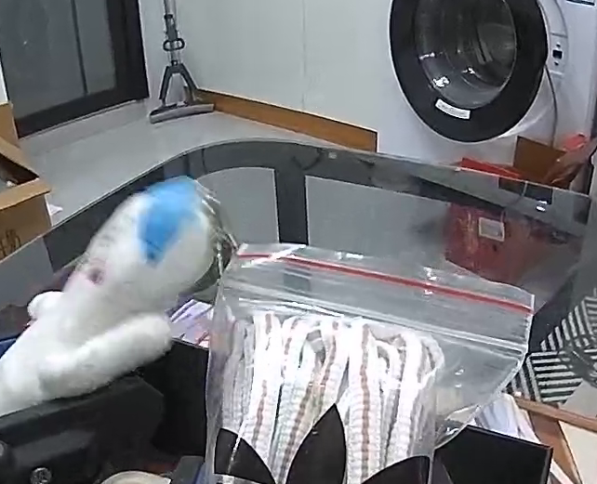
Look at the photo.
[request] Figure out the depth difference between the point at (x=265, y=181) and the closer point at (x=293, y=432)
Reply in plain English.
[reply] Measured from the camera, the point at (x=265, y=181) sits behind the point at (x=293, y=432) by 20.2 inches.
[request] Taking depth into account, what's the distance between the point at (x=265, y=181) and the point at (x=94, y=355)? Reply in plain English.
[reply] Between the point at (x=265, y=181) and the point at (x=94, y=355), the distance is 20.1 inches.
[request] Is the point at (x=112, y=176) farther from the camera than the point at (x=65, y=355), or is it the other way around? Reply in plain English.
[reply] Seen from the camera, of the point at (x=112, y=176) and the point at (x=65, y=355) the further one is the point at (x=112, y=176).
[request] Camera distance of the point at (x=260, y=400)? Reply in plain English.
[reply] The depth of the point at (x=260, y=400) is 4.4 inches.
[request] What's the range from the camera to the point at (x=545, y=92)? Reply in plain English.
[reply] The range from the camera to the point at (x=545, y=92) is 46.3 inches.
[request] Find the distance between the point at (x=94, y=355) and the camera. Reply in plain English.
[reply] The point at (x=94, y=355) lies at roughly 4.7 inches from the camera.
